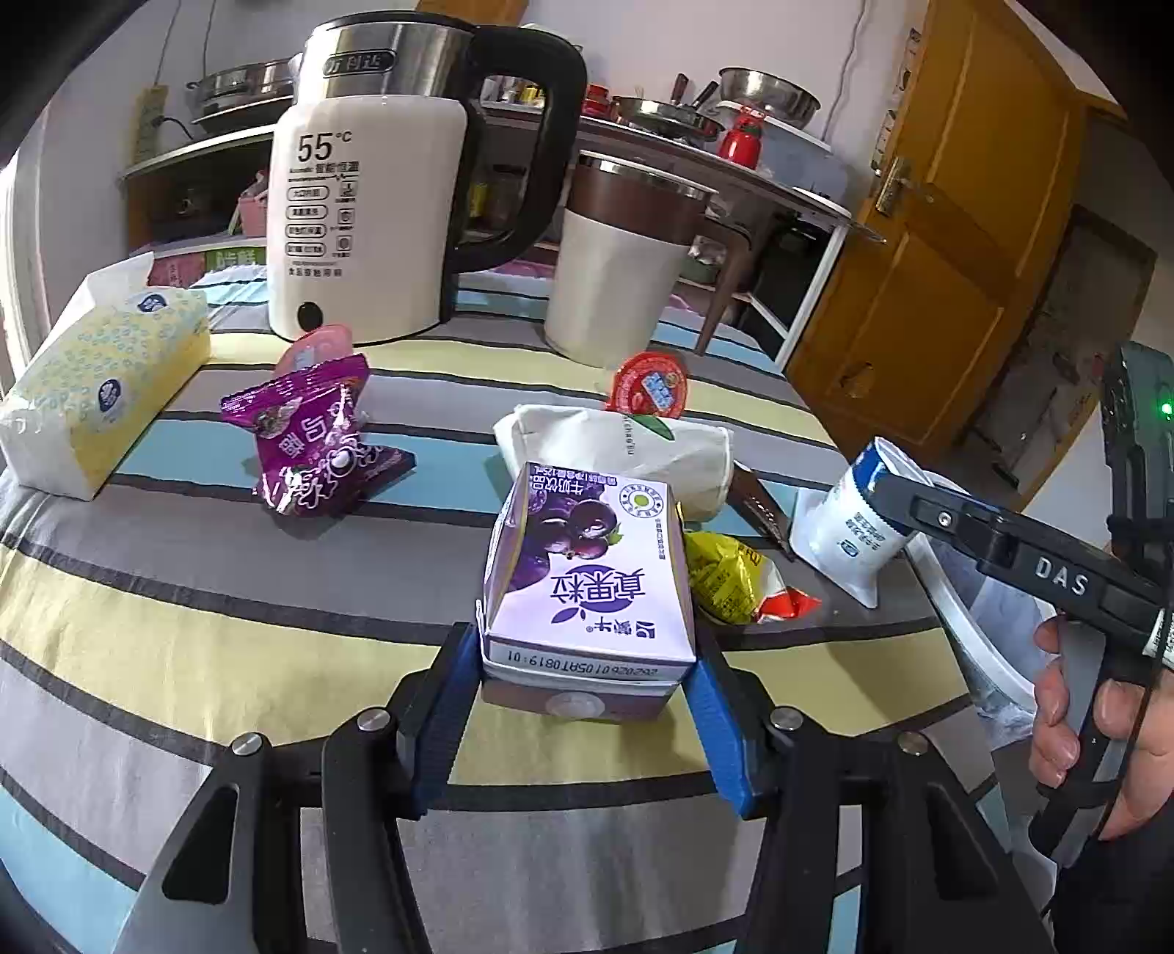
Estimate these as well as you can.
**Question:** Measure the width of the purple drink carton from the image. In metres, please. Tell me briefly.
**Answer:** It's about 0.05 m across.

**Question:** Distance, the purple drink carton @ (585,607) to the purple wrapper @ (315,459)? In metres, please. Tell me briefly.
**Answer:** Roughly 0.11 m.

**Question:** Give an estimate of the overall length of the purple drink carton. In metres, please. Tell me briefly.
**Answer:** Roughly 0.07 m.

